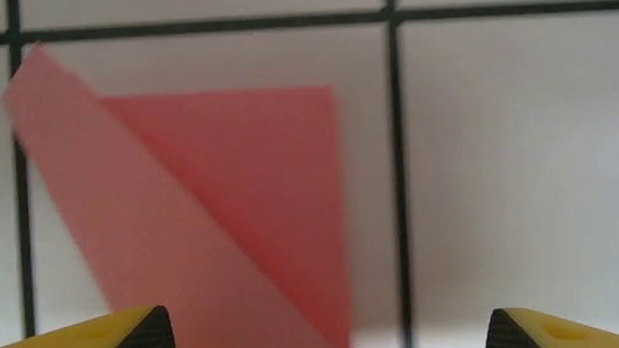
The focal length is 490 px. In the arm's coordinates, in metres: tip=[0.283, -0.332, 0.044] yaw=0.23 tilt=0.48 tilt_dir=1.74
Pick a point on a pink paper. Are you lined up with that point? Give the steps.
Pink paper: at (254, 152)
Where the gripper would land: (324, 284)
Offset right in the image ≈ -0.019 m
Offset up in the image ≈ 0.034 m
Image right, in the arm's axes = (cos(yaw), sin(yaw)) = (cos(0.23), sin(0.23)) = (0.974, 0.228)
Image up, in the arm's axes = (-sin(yaw), cos(yaw)) = (-0.228, 0.974)
Move = offset right × image right + offset up × image up = -0.019 × (0.974, 0.228) + 0.034 × (-0.228, 0.974) = (-0.026, 0.029) m
Target = tip + move = (0.283, -0.332) + (-0.026, 0.029) = (0.257, -0.303) m
Distance to move = √((-0.026)² + 0.029²) = 0.039 m
Lined up (within 0.02 m)? 0.039 ≥ 0.02, so no
